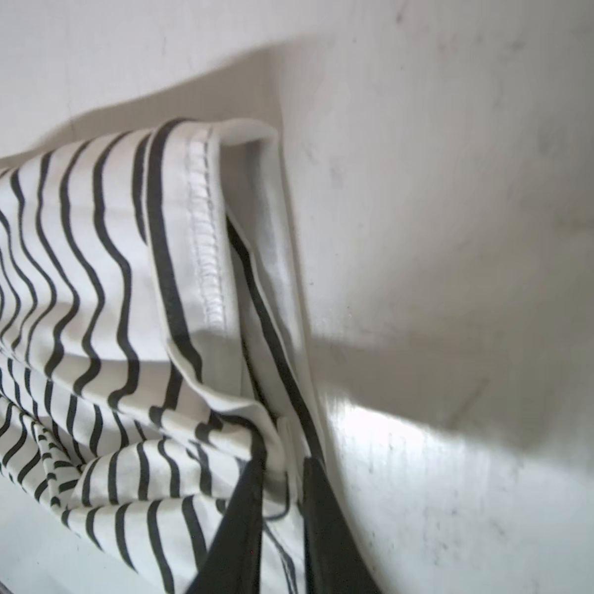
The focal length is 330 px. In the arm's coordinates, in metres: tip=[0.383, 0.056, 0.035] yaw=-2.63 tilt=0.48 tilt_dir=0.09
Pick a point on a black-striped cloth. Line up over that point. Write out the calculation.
Black-striped cloth: at (56, 289)
Spot straight below the gripper: (286, 463)
Offset right in the picture ~ -0.110 m
Offset up in the picture ~ 0.037 m
Picture right, in the arm's axes = (cos(yaw), sin(yaw)) = (cos(-2.63), sin(-2.63)) = (-0.872, -0.490)
Picture up, in the arm's axes = (-sin(yaw), cos(yaw)) = (0.490, -0.872)
Move = offset right * picture right + offset up * picture up = -0.110 * (-0.872, -0.490) + 0.037 * (0.490, -0.872) = (0.114, 0.022) m
Target = tip + move = (0.383, 0.056) + (0.114, 0.022) = (0.497, 0.078) m
Distance to move = sqrt(0.114**2 + 0.022**2) = 0.116 m
Already lined up (within 0.02 m)? 0.116 >= 0.02, so no
